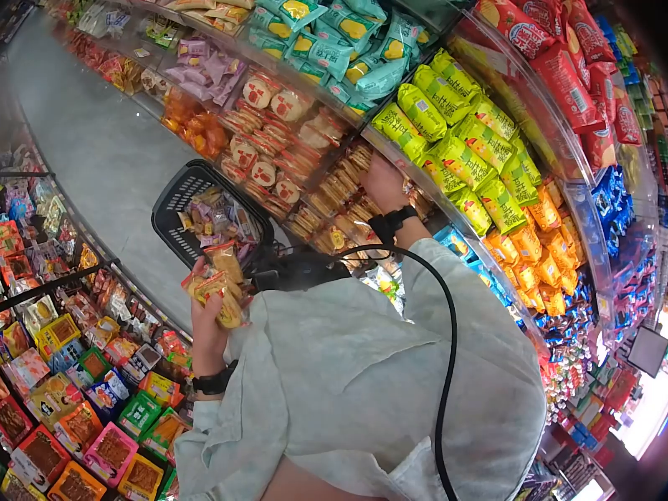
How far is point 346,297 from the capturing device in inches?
16.74

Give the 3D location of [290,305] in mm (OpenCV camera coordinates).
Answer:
(-65, 84, 382)

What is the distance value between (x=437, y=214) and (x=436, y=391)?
0.575m

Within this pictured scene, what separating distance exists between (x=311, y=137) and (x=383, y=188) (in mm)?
209

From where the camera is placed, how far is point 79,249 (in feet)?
3.566

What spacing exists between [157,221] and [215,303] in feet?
2.816

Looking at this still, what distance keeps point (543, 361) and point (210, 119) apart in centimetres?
137.5

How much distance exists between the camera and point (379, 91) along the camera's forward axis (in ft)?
1.061

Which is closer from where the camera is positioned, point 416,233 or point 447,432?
point 447,432

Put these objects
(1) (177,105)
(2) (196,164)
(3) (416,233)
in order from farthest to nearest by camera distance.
(2) (196,164) > (1) (177,105) > (3) (416,233)

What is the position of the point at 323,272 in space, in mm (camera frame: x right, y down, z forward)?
(-21, 44, 508)

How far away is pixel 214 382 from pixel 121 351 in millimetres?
1132

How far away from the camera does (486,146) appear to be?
1.088 ft

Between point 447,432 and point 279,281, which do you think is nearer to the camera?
point 447,432

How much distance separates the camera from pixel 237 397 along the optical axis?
0.261 m

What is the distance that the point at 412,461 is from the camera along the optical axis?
0.122 metres

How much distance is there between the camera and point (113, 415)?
2.185 feet

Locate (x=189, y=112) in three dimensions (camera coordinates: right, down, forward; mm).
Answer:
(-468, -463, 657)

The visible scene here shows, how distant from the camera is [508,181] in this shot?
0.364m

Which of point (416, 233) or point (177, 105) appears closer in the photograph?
point (416, 233)

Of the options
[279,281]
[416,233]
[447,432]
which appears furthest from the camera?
[279,281]

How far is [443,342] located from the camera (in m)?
0.243

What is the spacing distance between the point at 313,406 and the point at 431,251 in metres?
0.308
